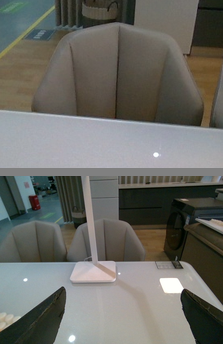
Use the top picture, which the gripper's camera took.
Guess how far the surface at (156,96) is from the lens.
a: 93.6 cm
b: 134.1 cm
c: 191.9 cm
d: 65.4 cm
a: 93.6 cm
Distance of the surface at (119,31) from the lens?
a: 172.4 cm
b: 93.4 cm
b: 93.4 cm
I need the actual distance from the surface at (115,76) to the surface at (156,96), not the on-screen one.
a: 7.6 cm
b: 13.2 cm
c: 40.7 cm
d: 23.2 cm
b: 13.2 cm
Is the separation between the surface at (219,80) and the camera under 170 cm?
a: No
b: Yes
b: Yes
